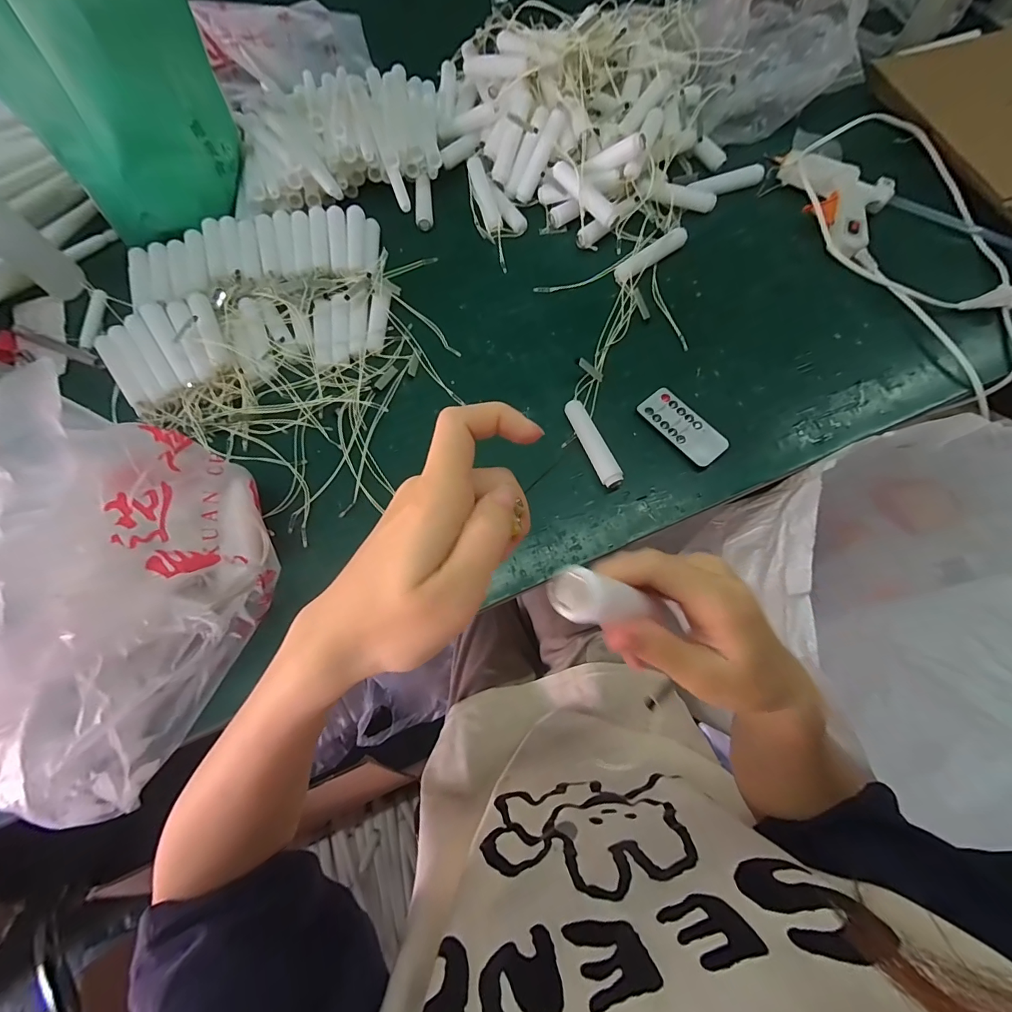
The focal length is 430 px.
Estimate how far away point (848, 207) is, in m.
0.459
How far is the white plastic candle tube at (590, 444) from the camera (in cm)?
39.4
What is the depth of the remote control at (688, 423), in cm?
40.0
